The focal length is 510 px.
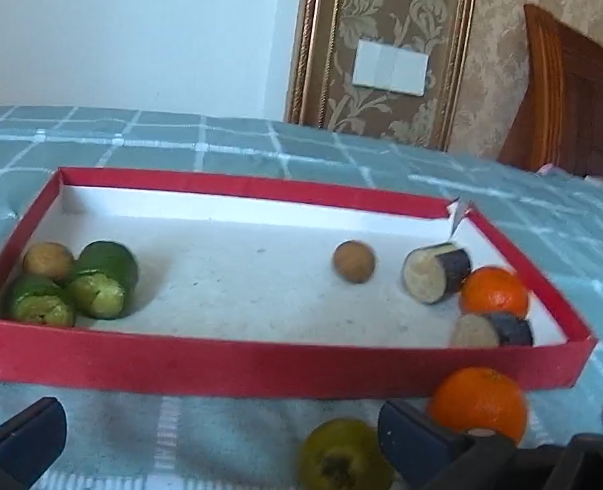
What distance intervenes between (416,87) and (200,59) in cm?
43.9

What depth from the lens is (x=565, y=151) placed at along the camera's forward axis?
114.7cm

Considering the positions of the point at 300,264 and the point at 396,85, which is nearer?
the point at 300,264

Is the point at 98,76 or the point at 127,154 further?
the point at 98,76

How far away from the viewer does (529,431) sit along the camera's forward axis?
0.218m

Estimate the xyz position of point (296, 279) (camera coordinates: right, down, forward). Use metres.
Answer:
(-0.003, 0.020, 0.301)

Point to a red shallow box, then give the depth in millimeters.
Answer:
[277,368], 195 millimeters

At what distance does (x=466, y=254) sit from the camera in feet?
1.018

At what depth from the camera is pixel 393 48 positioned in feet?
3.051

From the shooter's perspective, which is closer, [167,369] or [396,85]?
[167,369]

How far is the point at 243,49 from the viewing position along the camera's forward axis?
88.8 cm

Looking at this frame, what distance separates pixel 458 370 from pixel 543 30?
1174mm

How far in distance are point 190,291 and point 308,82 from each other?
699 millimetres

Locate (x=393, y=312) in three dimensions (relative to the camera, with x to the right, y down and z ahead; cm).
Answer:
(5.5, 3.9, 29.2)

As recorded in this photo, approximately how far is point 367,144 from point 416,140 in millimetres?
412

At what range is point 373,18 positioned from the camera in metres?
0.887

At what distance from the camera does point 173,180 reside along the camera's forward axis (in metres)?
0.342

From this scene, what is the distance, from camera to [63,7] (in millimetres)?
721

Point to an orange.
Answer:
(495, 291)
